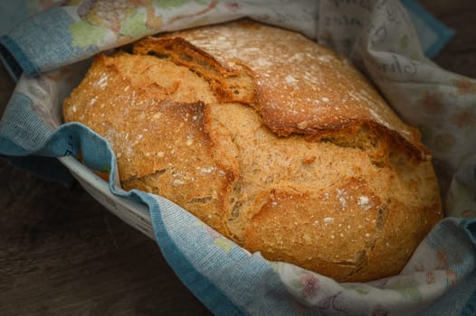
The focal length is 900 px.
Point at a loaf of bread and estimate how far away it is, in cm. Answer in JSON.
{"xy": [267, 144], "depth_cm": 59.2}
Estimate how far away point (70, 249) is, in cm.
64.2
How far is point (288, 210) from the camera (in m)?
0.576
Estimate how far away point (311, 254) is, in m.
0.578
